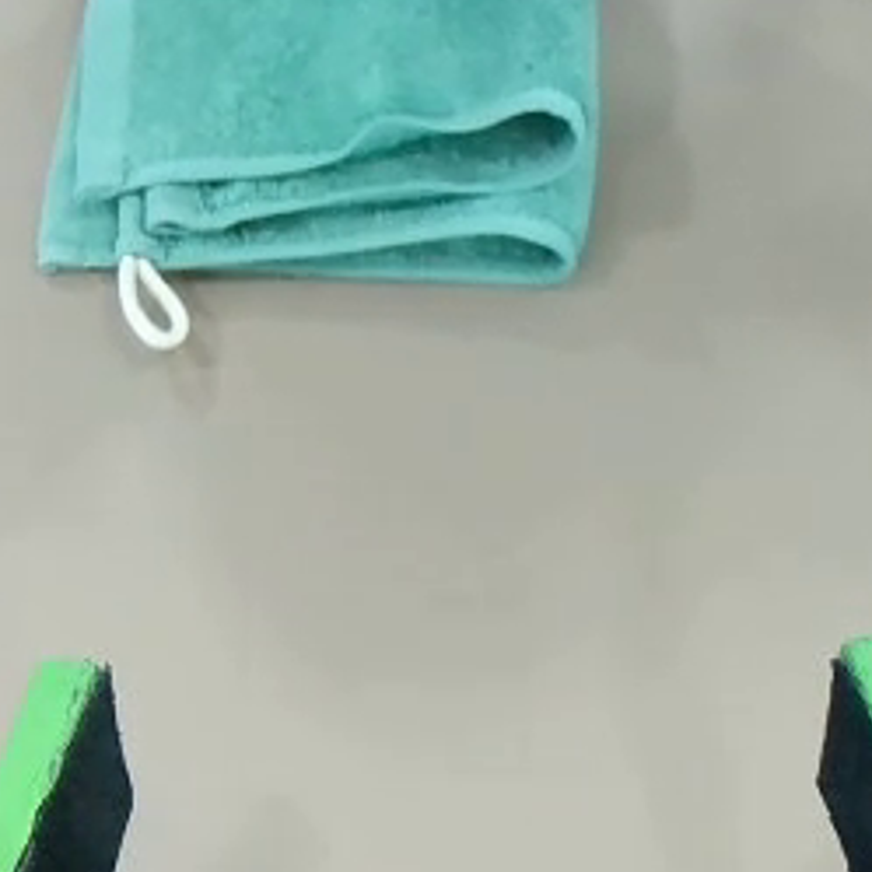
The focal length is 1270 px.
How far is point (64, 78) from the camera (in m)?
0.44
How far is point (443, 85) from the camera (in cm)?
41.0
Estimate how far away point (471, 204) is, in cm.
39.4
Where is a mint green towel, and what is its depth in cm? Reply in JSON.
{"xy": [372, 103], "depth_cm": 40.7}
